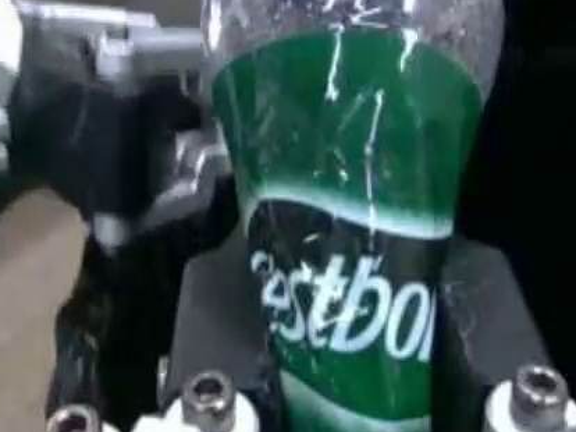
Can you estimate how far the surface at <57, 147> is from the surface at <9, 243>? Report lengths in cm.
57.1 centimeters.
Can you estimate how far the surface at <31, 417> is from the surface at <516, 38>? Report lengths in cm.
49.3 centimeters.
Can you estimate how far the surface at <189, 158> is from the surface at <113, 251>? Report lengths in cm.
3.2 centimeters.
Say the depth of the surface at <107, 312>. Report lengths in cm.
20.8 centimeters.
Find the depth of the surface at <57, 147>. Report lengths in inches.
7.0 inches.
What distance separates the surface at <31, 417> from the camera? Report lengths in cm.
58.4 centimeters.
